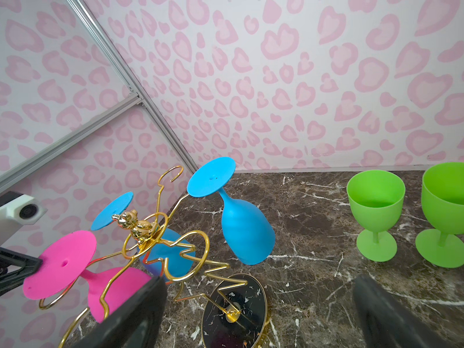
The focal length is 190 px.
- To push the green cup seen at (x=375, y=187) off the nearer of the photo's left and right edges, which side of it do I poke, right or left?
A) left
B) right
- A
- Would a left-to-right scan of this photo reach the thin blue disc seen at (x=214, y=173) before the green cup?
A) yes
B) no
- A
